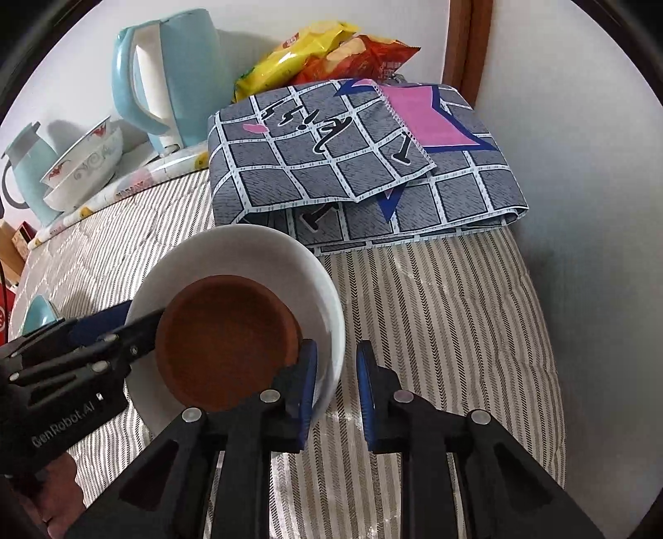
Any idea how far pixel (245, 191) is from pixel (197, 99)? I need it in centimetres. Round it.
21
Which is closer to where the photo was taken from, pixel (197, 99) or pixel (139, 191)?
pixel (197, 99)
i need the depth for pixel (182, 475)
I need it in centimetres. Round it.
4
closer one? pixel (329, 178) / pixel (312, 331)
pixel (312, 331)
depth from camera for pixel (408, 379)
I need it in centimetres. Round it.
15
How far into the scene is pixel (245, 191), counting from the camera? I need it in centimetres. Round it.
14
Estimate, in the real 3D scene, the distance from pixel (329, 178) to pixel (408, 379). I need it in centimetres. Round it.
15
Pixel (312, 331) to pixel (139, 191), how far? I need it in centimetres. Round it.
32
